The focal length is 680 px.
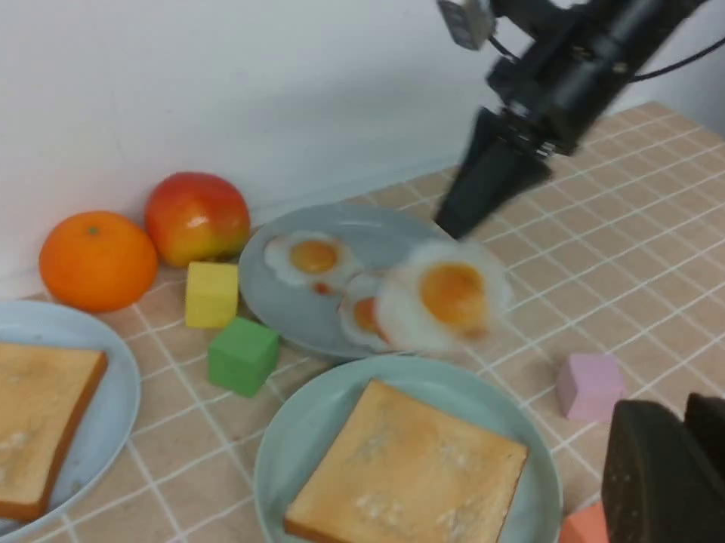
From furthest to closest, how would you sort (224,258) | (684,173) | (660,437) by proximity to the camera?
(684,173)
(224,258)
(660,437)

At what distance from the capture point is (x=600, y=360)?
47.9cm

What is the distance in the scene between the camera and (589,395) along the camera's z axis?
0.460 meters

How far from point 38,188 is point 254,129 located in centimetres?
16.8

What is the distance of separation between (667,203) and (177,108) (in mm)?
498

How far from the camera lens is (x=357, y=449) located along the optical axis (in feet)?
1.318

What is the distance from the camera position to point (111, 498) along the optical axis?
0.409 metres

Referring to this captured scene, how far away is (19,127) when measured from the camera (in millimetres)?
478

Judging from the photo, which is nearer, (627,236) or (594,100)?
(594,100)

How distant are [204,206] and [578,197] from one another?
39.0 centimetres

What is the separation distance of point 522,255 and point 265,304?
243mm

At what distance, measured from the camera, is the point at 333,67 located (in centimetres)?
58.5

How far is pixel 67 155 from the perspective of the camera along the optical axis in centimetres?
50.7

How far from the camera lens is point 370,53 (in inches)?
23.45

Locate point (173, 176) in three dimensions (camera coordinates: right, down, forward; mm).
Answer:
(-146, -73, 542)

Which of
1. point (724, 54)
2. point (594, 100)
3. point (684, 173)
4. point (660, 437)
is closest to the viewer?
point (660, 437)

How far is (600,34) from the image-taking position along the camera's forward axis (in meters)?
0.360

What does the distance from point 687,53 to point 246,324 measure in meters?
0.704

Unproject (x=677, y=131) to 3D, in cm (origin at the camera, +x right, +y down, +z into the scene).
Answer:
(39.6, -17.7, 83.9)

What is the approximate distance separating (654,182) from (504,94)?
0.430 metres

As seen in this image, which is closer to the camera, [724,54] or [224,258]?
[224,258]

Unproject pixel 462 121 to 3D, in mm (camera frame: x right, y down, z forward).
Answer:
(104, -157, 708)

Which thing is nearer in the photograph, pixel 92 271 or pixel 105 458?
pixel 105 458
